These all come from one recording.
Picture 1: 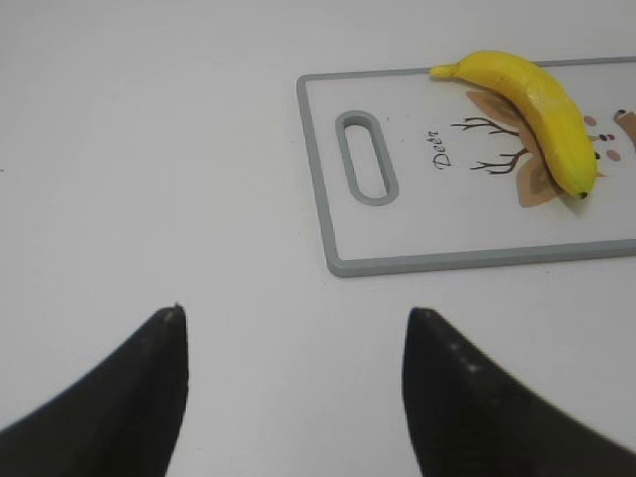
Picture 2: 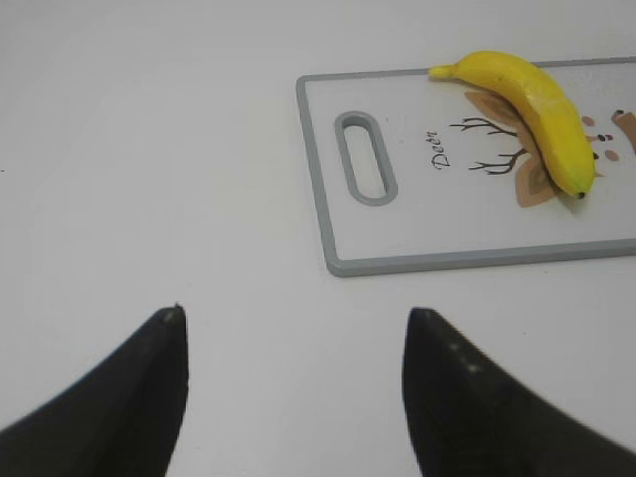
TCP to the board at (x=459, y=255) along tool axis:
263 millimeters
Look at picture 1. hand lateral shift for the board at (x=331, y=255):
Right: 30 millimeters
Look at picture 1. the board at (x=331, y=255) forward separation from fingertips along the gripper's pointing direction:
259 millimeters
